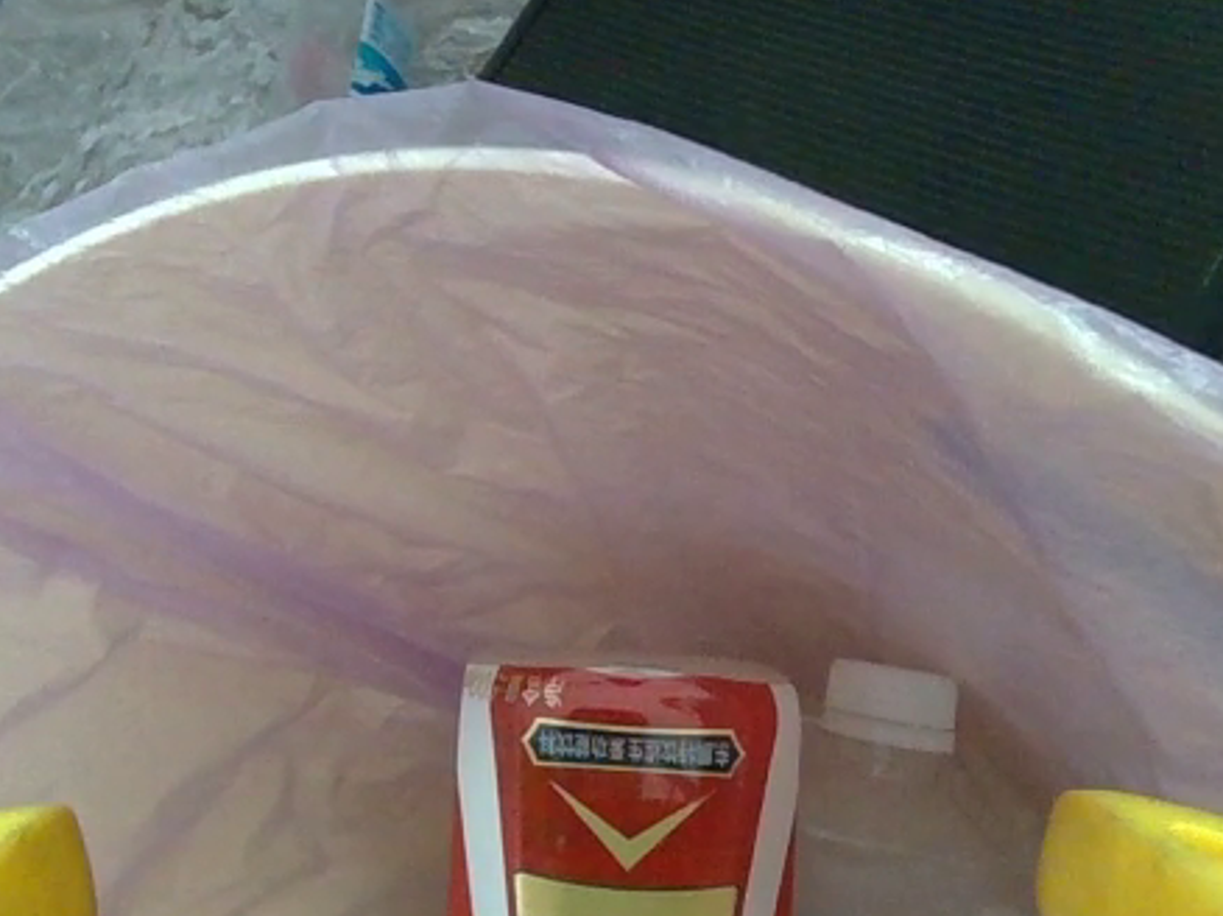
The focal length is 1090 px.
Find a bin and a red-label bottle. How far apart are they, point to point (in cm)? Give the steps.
Bin: at (221, 219), depth ~ 14.0 cm
Red-label bottle: at (624, 889), depth ~ 19.0 cm
Difference in the image plane ~ 12.0 cm
Depth difference = 19.0 - 14.0 = 5.0 cm
Distance = sqrt(difference in the image plane**2 + depth difference**2) = sqrt(12.0**2 + 5.0**2) = 13.0 cm
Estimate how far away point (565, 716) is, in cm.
19.7
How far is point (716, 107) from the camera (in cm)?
39.9
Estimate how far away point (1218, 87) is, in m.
0.329
